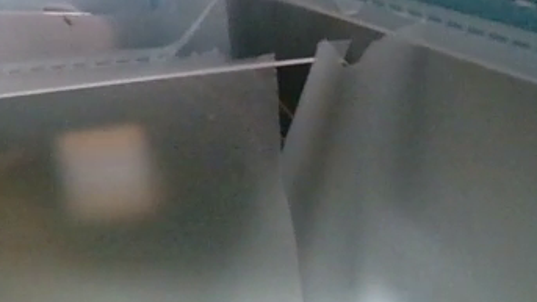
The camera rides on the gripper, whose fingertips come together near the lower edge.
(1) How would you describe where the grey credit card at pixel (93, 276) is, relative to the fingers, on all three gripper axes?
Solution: Roughly 2.9 centimeters left, 0.2 centimeters up and 0.2 centimeters forward.
